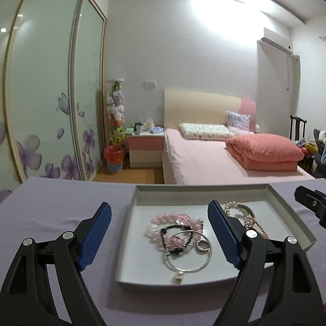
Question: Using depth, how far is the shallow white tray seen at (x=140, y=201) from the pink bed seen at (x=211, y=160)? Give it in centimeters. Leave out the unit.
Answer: 105

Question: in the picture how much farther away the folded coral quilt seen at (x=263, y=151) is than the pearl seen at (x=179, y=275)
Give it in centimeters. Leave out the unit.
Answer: 88

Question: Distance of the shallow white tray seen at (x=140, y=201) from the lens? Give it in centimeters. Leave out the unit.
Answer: 31

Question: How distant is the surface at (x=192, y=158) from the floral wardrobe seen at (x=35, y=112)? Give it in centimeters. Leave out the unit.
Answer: 125

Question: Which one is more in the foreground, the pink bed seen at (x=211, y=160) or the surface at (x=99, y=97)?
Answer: pink bed seen at (x=211, y=160)

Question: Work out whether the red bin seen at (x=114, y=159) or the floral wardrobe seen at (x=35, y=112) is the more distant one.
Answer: red bin

